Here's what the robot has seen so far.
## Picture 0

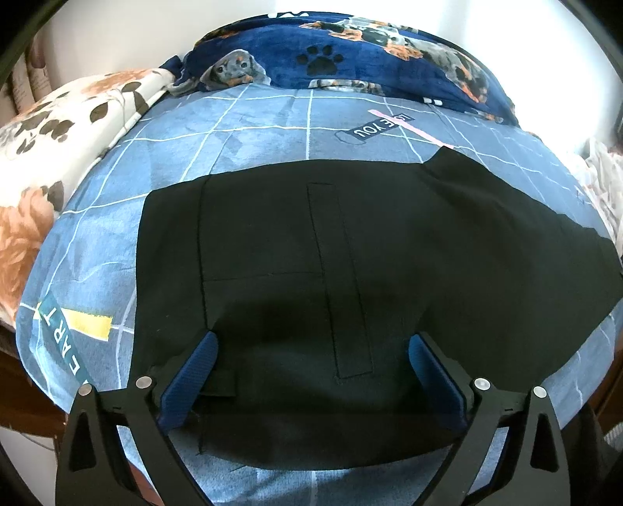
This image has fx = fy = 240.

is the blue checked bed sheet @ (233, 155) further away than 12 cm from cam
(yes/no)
Yes
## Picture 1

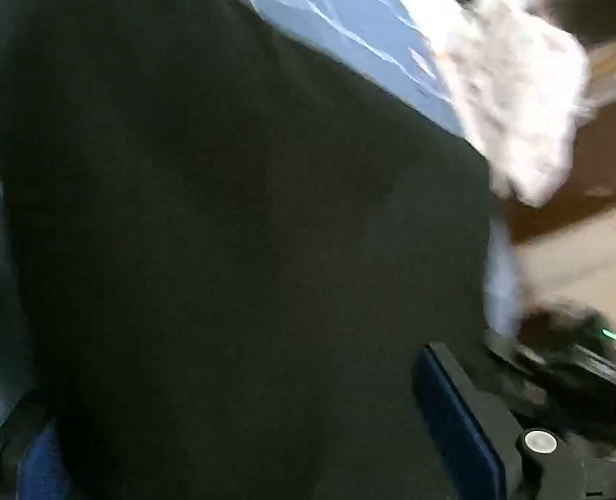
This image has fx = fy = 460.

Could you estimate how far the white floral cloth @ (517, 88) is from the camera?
97.4 cm
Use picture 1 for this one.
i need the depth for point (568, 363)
28.2 cm
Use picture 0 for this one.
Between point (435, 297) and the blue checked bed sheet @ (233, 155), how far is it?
22.1 cm
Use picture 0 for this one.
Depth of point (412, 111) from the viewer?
31.6 cm
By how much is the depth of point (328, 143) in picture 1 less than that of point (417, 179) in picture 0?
3.1 cm
